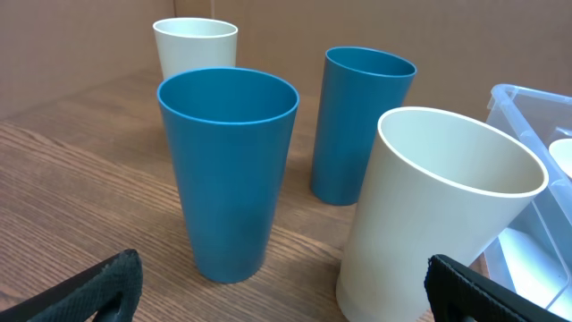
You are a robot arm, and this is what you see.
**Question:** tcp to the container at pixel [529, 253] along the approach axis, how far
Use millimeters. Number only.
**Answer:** 174

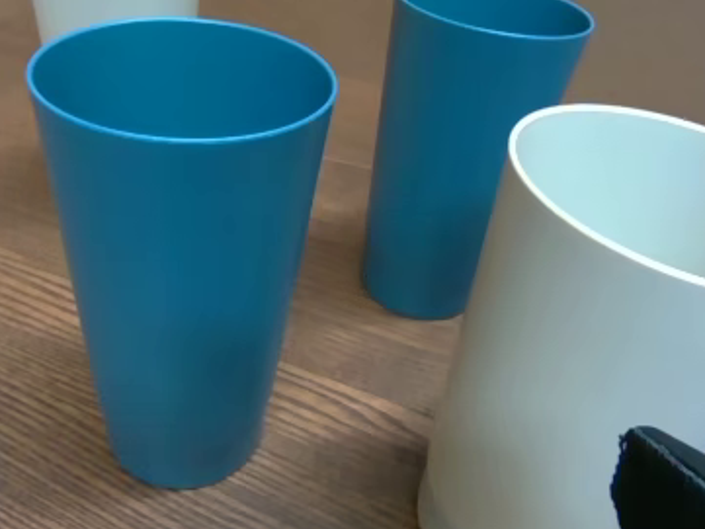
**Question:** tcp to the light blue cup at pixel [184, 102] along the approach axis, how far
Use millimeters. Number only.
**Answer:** 163

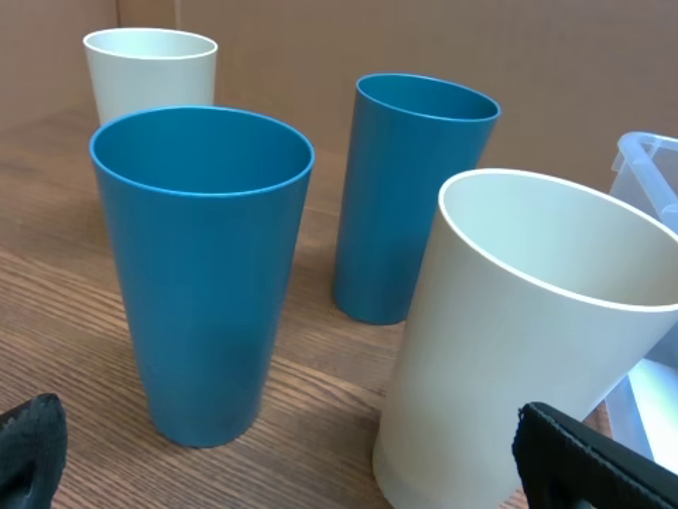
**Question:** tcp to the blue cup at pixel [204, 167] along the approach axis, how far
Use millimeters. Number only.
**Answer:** 161

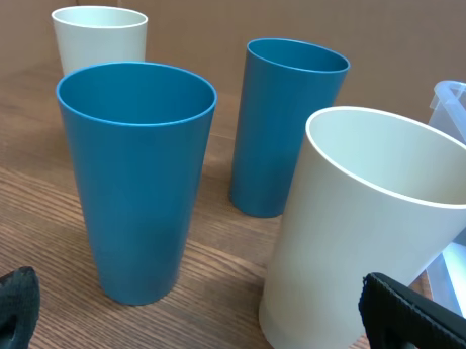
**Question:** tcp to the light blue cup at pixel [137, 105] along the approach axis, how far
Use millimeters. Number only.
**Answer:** 163

